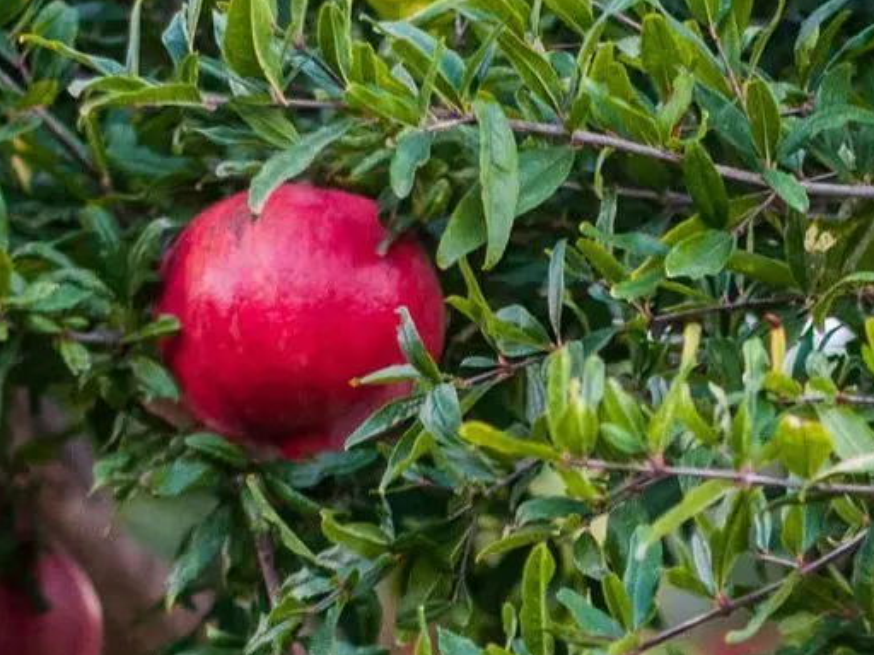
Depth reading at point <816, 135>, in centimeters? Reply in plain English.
Approximately 108.3 cm.
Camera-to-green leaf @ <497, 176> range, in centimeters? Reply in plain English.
The depth is 104.2 cm.
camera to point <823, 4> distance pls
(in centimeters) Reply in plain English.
Its depth is about 113.4 cm.
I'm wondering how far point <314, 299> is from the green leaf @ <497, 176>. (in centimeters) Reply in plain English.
Roughly 7.8 cm in a straight line.
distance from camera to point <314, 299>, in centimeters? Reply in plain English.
Roughly 109.6 cm.
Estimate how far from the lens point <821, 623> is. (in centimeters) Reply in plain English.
Approximately 107.4 cm.
